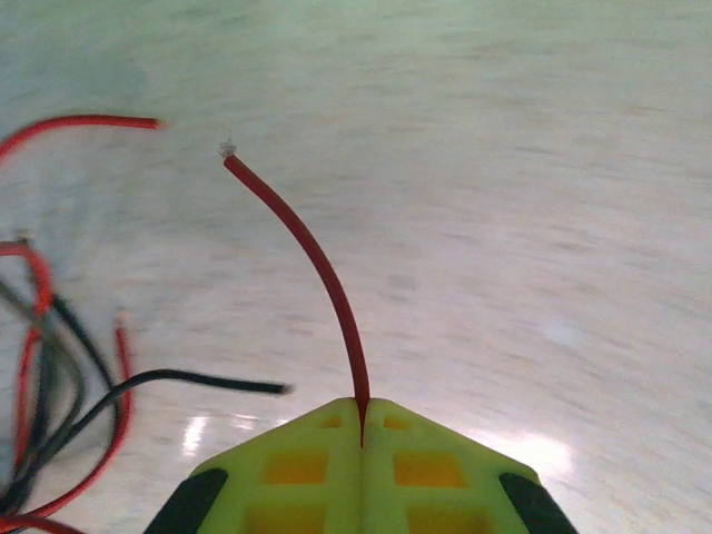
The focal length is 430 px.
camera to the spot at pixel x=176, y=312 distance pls 15.5 centimeters
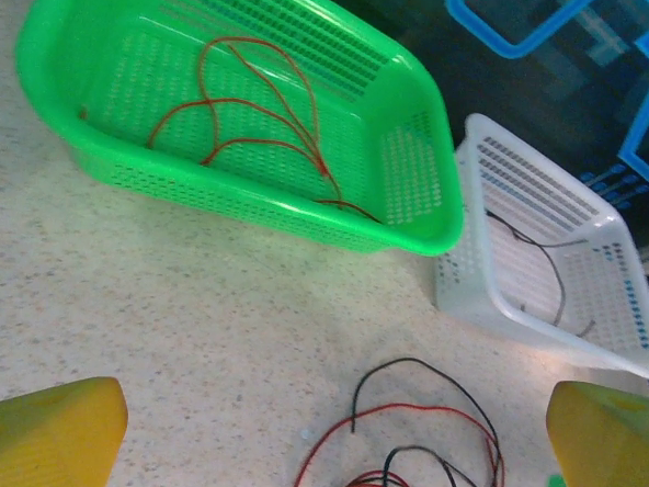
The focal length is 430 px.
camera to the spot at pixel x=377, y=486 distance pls 35.5 centimeters
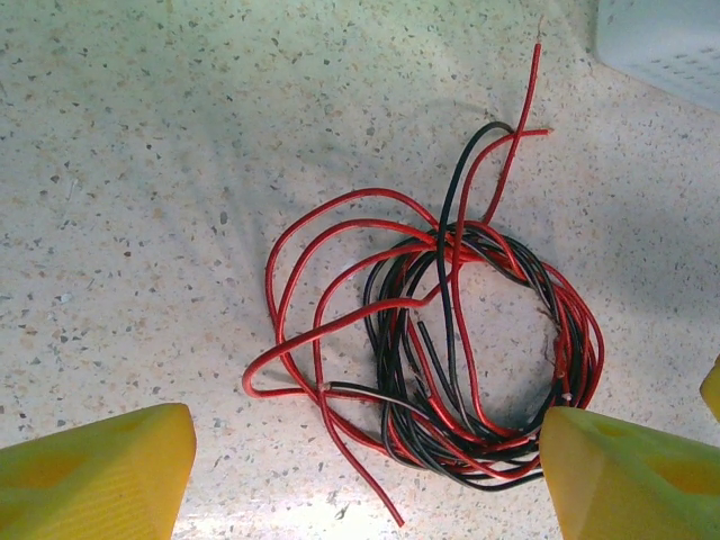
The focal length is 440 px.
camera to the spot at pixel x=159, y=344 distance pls 18.1 centimeters
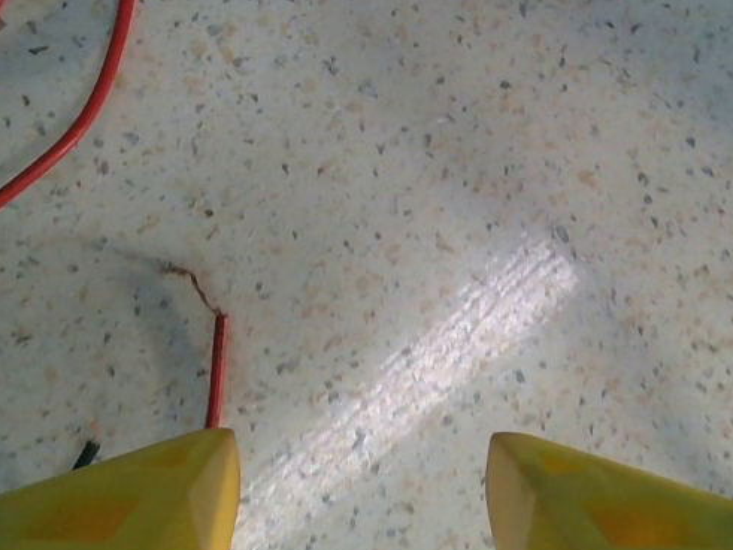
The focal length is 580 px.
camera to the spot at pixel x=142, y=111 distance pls 13.7 centimeters
